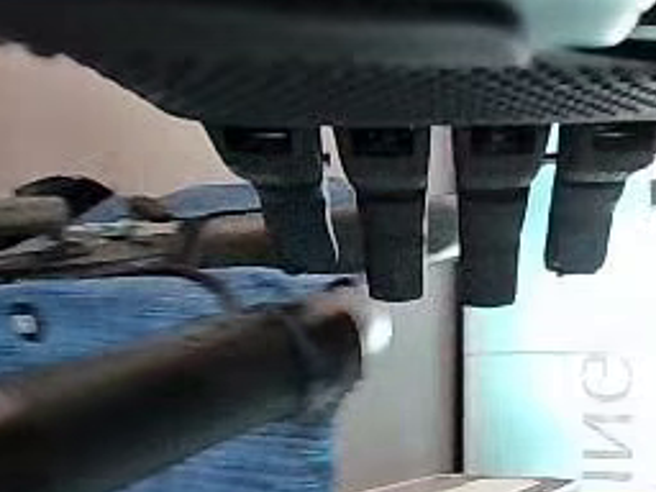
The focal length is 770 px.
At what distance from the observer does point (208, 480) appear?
0.277 m

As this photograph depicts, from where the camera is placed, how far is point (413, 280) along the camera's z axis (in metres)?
0.164

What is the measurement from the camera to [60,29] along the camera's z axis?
0.067m

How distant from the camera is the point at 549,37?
0.208 feet

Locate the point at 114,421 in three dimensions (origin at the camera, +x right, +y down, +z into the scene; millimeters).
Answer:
(-36, 30, 136)

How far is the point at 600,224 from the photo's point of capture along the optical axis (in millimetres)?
135

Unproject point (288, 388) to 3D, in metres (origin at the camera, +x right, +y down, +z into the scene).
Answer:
(-0.008, 0.029, 0.162)

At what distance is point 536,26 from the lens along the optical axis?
0.203 feet

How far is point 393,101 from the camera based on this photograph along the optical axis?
3.15 inches

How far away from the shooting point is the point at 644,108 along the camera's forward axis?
3.10 inches

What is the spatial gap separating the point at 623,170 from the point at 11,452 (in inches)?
4.09

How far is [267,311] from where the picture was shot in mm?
172

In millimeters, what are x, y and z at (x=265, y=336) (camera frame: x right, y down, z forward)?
(-13, 19, 164)
